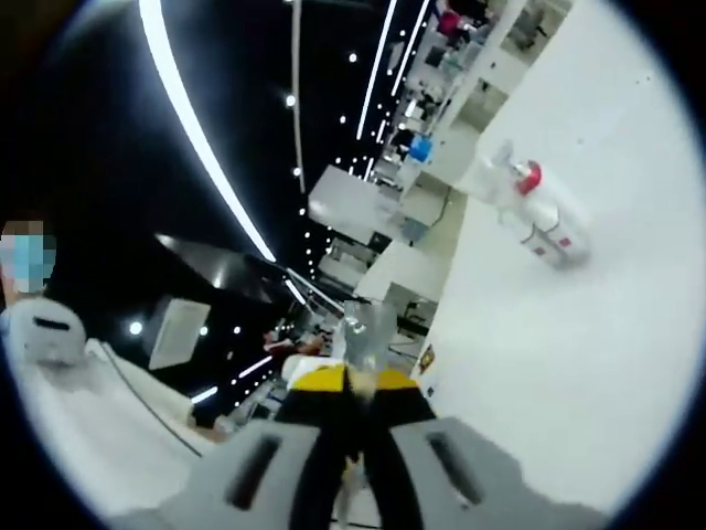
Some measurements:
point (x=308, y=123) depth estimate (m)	3.3
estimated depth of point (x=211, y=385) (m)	3.8
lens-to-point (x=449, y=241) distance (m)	2.8
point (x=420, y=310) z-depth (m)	2.2
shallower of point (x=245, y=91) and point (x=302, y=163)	point (x=245, y=91)
